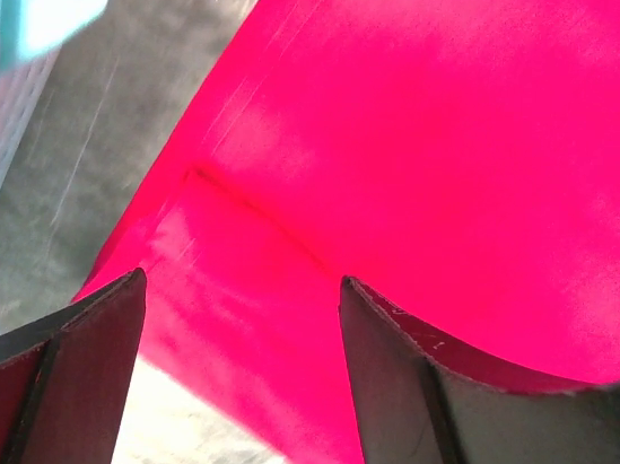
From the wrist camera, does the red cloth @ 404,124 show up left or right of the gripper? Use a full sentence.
For alignment with the red cloth @ 404,124, the direction of travel is right.
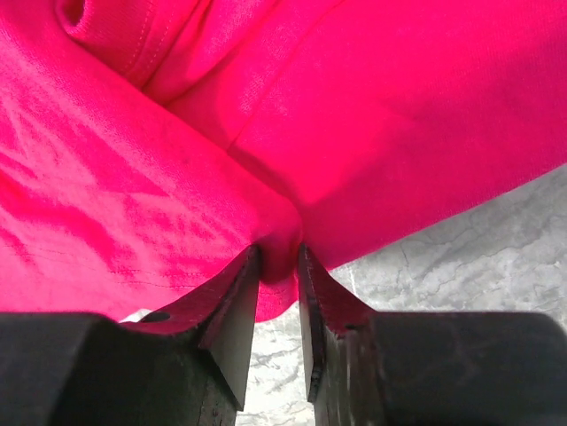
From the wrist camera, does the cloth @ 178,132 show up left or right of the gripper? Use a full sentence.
For alignment with the cloth @ 178,132, the direction of travel is left.
